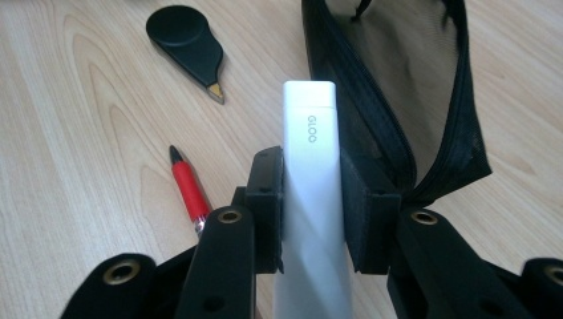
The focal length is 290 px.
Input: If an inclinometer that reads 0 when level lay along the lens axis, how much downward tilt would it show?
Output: 62 deg
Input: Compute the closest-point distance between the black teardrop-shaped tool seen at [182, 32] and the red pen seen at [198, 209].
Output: 0.05 metres
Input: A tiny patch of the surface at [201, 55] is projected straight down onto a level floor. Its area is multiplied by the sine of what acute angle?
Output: 87 deg
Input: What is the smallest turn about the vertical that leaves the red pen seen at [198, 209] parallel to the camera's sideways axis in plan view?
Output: 61 deg
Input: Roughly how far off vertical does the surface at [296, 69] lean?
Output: 90 deg
